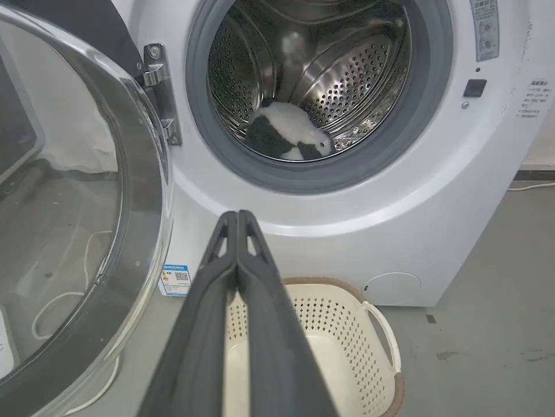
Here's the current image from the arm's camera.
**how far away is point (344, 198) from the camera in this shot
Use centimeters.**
That's 48.6 cm.

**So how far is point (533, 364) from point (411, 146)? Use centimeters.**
Just about 51.9 cm.

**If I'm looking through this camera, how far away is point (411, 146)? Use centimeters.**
43.4 cm.

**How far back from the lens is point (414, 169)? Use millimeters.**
It's roughly 452 mm from the lens.

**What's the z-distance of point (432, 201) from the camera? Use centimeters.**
The camera is 46.6 cm from point (432, 201).

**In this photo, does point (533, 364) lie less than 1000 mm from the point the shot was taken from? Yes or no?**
Yes.

